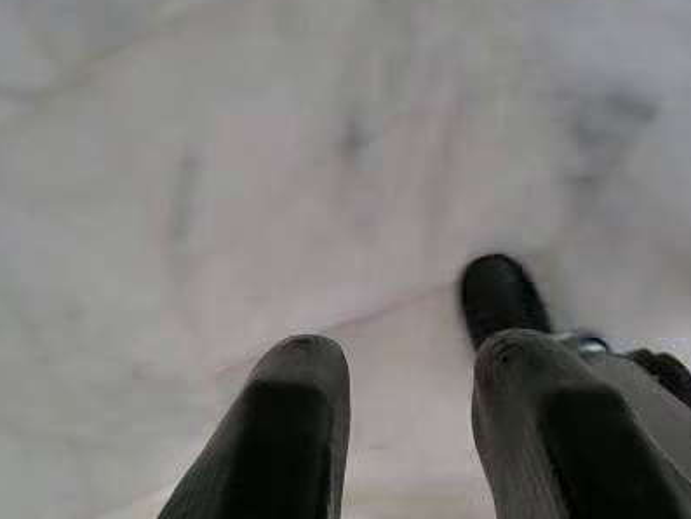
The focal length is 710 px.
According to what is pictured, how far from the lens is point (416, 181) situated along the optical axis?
0.666 meters

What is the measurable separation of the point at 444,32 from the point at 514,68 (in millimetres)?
72

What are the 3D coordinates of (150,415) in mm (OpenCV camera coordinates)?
(-206, 166, 743)

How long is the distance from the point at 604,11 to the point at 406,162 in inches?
8.63

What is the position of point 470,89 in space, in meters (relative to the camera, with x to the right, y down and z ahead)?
(0.116, -0.155, 0.657)

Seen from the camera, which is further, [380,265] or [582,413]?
[380,265]

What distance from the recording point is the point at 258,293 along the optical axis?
2.283 ft

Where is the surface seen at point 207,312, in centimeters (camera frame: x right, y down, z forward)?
(-13.7, 5.4, 71.0)

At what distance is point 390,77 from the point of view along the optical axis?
66.9 centimetres

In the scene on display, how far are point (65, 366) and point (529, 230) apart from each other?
1.704ft

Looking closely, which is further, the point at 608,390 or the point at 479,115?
the point at 479,115

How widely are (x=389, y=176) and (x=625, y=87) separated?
22.5cm

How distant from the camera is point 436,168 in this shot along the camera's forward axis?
2.176 feet

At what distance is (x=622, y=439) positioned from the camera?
0.216ft

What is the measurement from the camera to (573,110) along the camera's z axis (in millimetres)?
642

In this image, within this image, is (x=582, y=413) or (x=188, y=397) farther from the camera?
(x=188, y=397)

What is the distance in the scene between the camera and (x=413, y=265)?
2.193ft

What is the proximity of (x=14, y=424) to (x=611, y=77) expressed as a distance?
28.86 inches

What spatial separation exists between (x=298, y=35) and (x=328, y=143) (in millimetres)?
106

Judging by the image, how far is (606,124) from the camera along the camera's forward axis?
63.8 centimetres

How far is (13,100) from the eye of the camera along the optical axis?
32.98 inches
